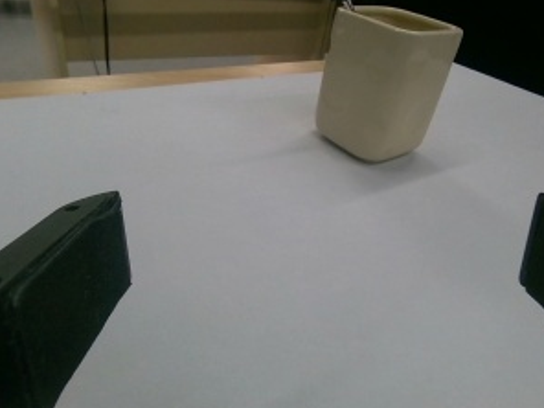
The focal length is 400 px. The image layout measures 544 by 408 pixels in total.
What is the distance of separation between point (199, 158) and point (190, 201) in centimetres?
5.6

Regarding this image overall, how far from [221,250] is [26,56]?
2.74 m

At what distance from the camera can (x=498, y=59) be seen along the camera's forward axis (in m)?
1.17

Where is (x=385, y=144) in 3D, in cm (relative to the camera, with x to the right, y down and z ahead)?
(9.1, -4.8, 31.9)

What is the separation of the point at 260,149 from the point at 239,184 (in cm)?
5.7

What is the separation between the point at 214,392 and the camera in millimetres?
165

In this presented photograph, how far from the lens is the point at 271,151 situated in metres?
0.34

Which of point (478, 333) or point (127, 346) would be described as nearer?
point (127, 346)

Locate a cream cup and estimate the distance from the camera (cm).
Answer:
(385, 81), 28.9 cm

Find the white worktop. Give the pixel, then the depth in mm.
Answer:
(261, 256), 233 mm

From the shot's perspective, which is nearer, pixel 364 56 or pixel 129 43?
pixel 364 56

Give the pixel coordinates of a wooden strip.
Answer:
(96, 81)

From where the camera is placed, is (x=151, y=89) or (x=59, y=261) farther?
(x=151, y=89)

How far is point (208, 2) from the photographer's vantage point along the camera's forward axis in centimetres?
158.4

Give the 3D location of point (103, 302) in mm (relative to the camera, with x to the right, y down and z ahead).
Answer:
(-34, 20, 81)

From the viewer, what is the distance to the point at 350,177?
318 mm

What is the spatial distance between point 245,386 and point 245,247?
0.283ft

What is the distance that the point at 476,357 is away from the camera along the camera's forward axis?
0.632 feet

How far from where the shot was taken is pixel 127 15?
1.46 m

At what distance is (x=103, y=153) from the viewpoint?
30.1 cm
